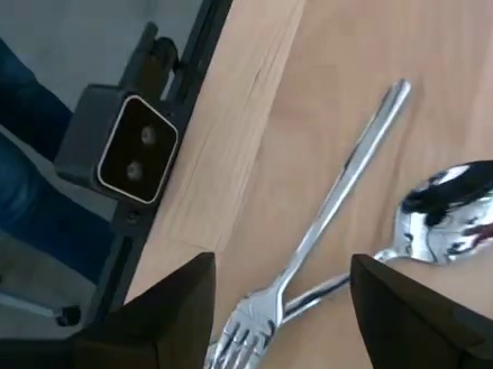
Query: Which side would I find the long handle at (x=398, y=94) on relative to my fingers, left or right?
A: right
B: left
Result: A
Query: What's the left-right, up-down, front-back correction to get the jaws on the spoon?
A: left 2.8 in, up 0.1 in and forward 1.4 in
B: right 2.8 in, up 0.1 in and forward 1.4 in
Result: B
Query: Could you estimate how far the fork at (x=257, y=315) is from the fingertips of the gripper?
A: 2.4 in
B: 1.2 in
Result: A
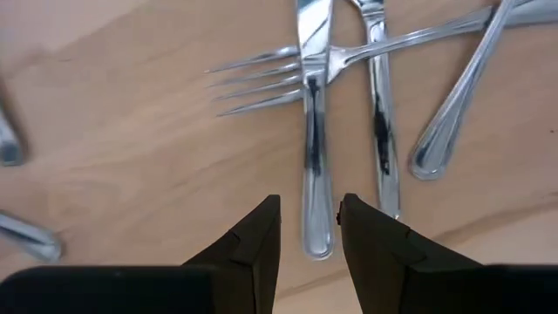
Query: Which side would I find the handle at (x=316, y=197) on relative to my fingers, left or right?
A: left
B: right
Result: B
Query: What's the left-right, up-down, front-back correction to get the jaws on the fork at (x=532, y=14)?
A: left 4.6 in, down 3.0 in and forward 2.4 in
B: right 4.6 in, up 3.0 in and forward 2.4 in
C: right 4.6 in, down 3.0 in and forward 2.4 in
D: left 4.6 in, up 3.0 in and forward 2.4 in
Result: B
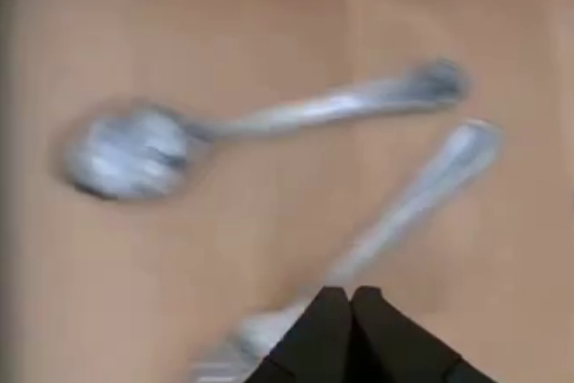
Query: Which side would I find the spoon at (x=136, y=147) on relative to my fingers, left or right?
A: left
B: right
Result: A
Query: What's the left-right, up-down, front-back correction to get the jaws on the handle at (x=427, y=89)?
A: left 1.8 in, down 0.9 in and forward 6.2 in
B: left 1.8 in, up 0.9 in and forward 6.2 in
C: right 1.8 in, down 0.9 in and forward 6.2 in
D: right 1.8 in, up 0.9 in and forward 6.2 in
Result: D
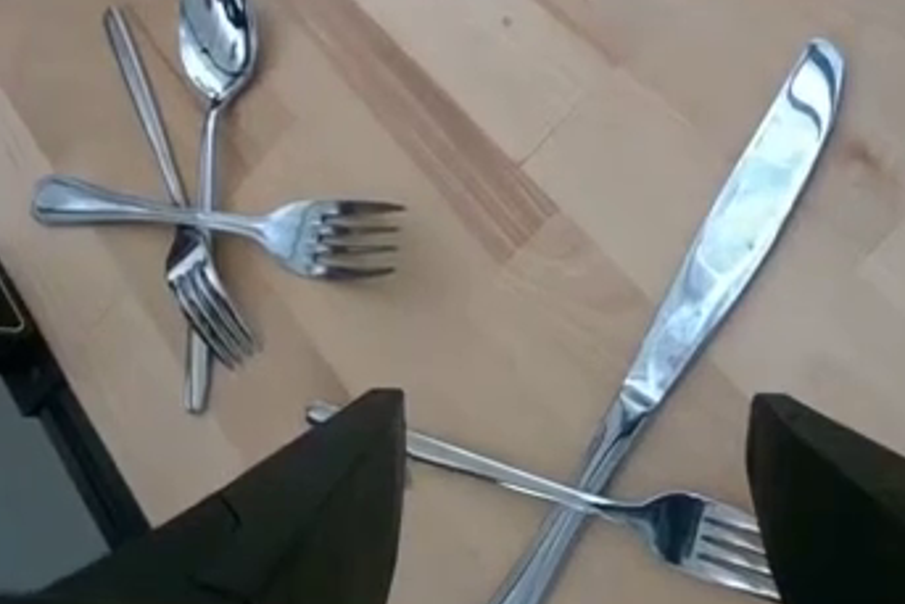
Query: Which side would I find the fork at (x=312, y=230) on relative to my fingers, left or right?
A: left
B: right
Result: A
Query: What's the left-right, up-down, front-back correction to get the jaws on the spoon at (x=217, y=27)?
A: right 4.6 in, down 1.2 in and forward 9.3 in
B: left 4.6 in, up 1.2 in and forward 9.3 in
C: right 4.6 in, up 1.2 in and forward 9.3 in
D: left 4.6 in, down 1.2 in and forward 9.3 in
Result: B
